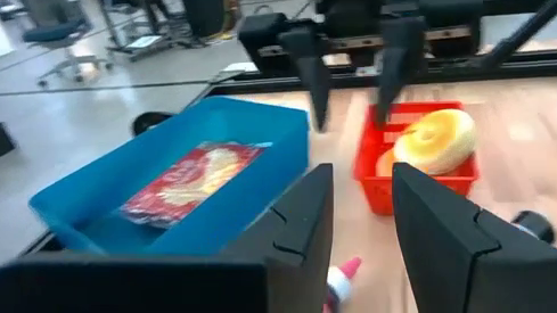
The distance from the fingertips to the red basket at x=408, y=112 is 36.0 centimeters.
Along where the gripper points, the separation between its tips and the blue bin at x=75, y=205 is 24.3 centimeters.
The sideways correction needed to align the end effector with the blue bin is 29.0 centimeters to the left.
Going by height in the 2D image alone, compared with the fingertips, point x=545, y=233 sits lower.
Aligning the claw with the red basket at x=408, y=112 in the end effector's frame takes 8.4 centimeters to the right and 10.2 centimeters down.
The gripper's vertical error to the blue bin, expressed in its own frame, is 17.7 centimeters down.
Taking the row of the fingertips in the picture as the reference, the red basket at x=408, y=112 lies above it.
